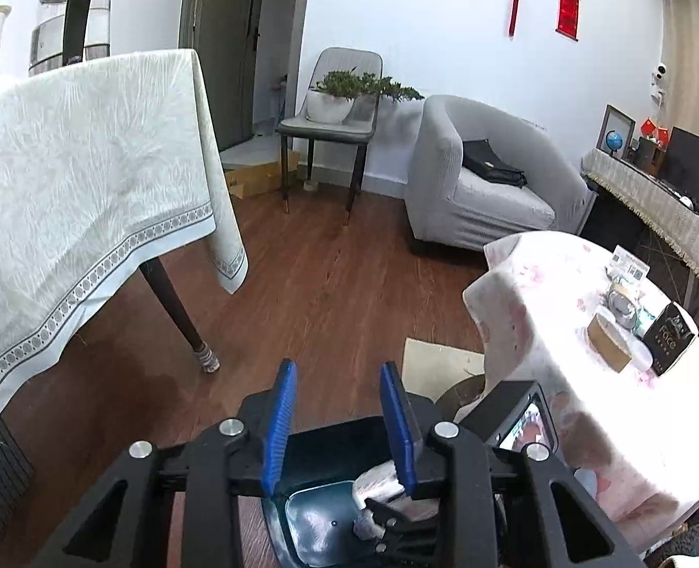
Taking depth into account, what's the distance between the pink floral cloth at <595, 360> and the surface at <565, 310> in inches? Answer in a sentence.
I get 2.8 inches.
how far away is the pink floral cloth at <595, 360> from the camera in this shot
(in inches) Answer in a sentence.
It's about 8.9 inches away.
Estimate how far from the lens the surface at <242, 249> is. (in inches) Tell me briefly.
Roughly 21.6 inches.
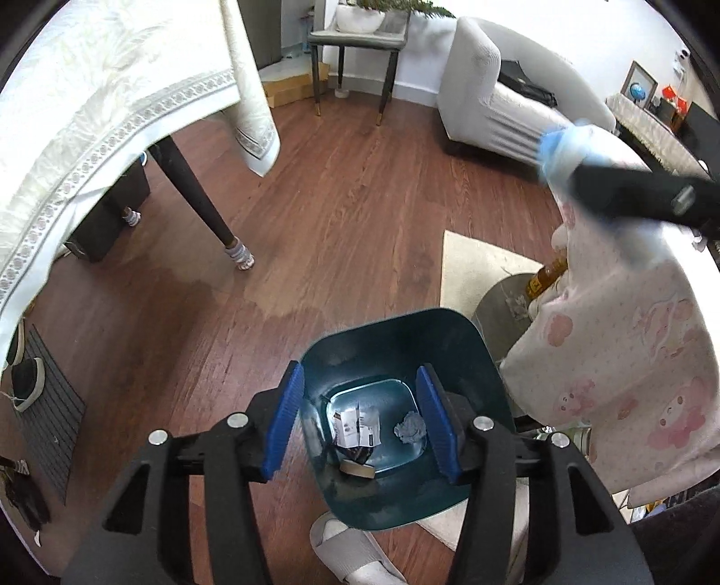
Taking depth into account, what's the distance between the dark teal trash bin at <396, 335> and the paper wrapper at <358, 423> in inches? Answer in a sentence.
I get 8.8 inches.
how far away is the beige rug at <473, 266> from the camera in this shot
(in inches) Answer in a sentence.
It's about 28.6 inches away.
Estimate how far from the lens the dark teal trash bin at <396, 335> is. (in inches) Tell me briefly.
Roughly 14.5 inches.
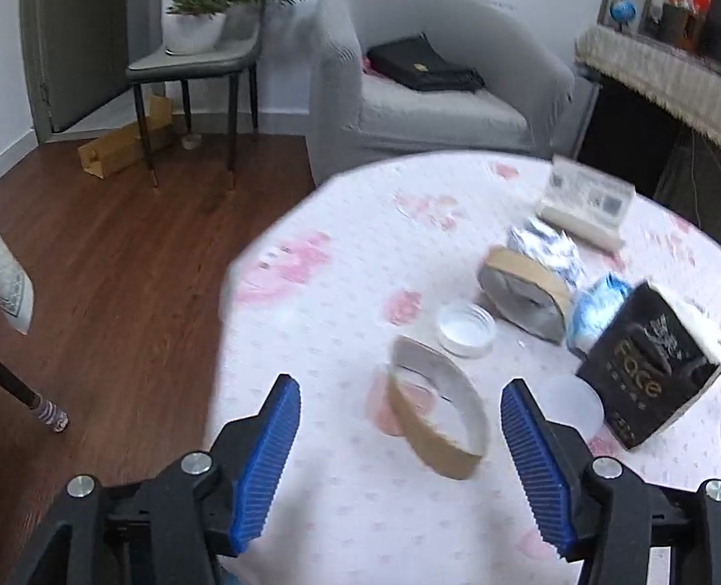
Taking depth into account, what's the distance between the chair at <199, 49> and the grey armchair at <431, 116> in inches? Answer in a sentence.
I get 31.6 inches.
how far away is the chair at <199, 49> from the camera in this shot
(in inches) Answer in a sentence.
It's about 43.4 inches away.
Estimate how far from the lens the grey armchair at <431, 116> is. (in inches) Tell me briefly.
Roughly 38.3 inches.
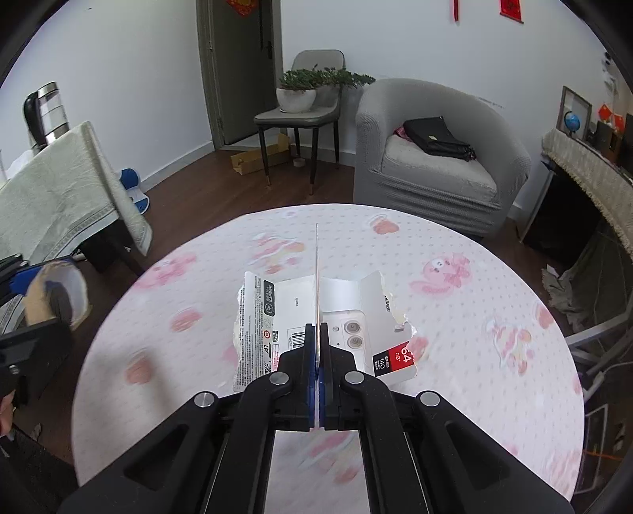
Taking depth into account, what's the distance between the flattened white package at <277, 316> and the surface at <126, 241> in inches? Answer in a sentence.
I get 53.7 inches.
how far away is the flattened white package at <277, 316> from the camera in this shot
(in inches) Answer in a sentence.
It's about 5.6 inches away.
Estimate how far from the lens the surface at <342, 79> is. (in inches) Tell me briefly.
Roughly 39.5 inches.
